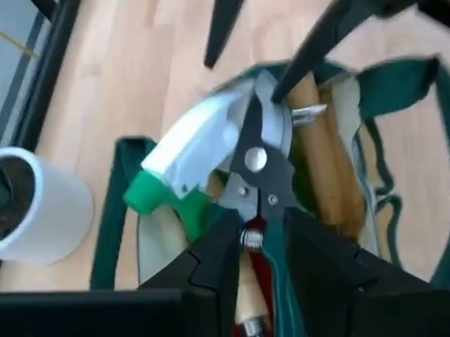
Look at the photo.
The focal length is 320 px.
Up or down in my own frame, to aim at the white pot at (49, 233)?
down
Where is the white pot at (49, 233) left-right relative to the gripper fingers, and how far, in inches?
left 6.4
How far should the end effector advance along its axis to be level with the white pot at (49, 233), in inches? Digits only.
5.5
